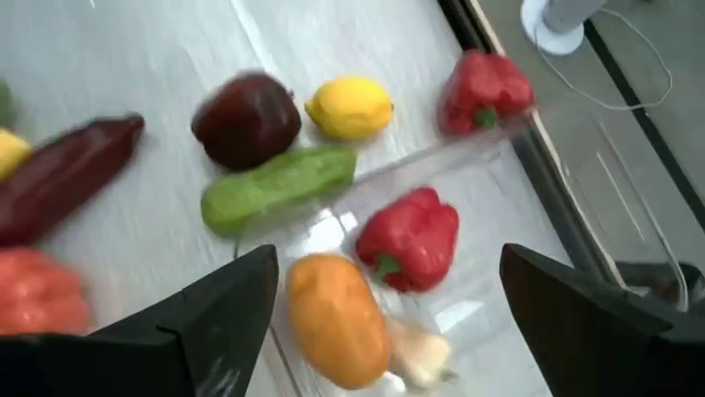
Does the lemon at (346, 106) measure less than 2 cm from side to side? no
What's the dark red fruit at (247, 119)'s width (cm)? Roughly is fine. 8 cm
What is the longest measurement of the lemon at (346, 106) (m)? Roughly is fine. 0.07 m
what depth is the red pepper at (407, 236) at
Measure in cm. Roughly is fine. 25 cm
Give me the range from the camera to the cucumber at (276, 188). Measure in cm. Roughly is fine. 26 cm
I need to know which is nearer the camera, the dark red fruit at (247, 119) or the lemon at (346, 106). the dark red fruit
